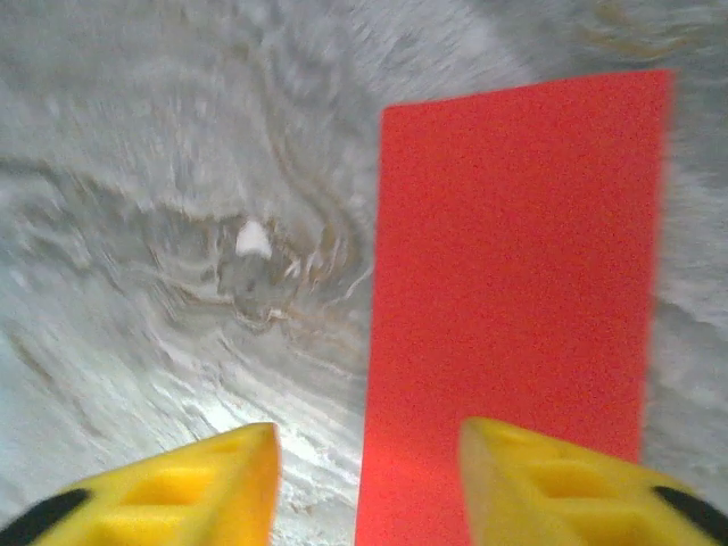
Point (308, 332) is how far from point (366, 274) in meters? Leave out the unit.
0.039
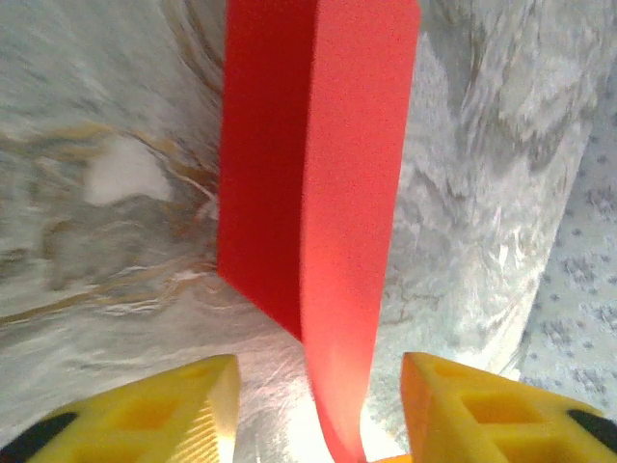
Point (211, 436) is how far from point (169, 444) in meters? Leave out the unit.
0.018
